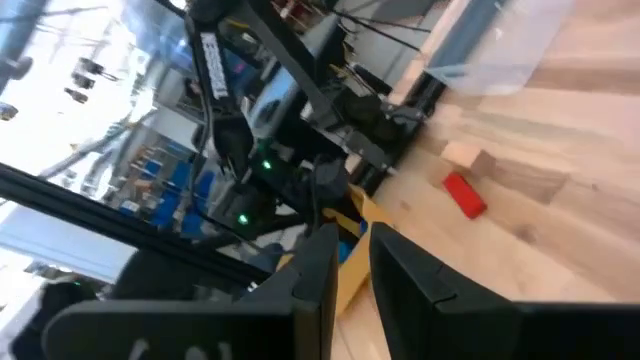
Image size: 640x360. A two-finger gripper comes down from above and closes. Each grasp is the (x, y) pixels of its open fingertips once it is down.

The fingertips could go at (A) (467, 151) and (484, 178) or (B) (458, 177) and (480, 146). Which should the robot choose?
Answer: B

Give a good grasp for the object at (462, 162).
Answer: [[445, 169], [499, 156]]

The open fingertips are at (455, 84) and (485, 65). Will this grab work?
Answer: No

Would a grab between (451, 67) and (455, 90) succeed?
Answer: Yes

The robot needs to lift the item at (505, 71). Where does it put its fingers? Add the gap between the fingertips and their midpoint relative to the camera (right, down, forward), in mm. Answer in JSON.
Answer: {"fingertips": [[440, 91], [475, 62]], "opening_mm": 61, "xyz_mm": [196, -153, 475]}

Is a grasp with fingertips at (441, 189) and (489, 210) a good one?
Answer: Yes

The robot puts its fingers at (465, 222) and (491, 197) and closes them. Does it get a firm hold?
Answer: Yes

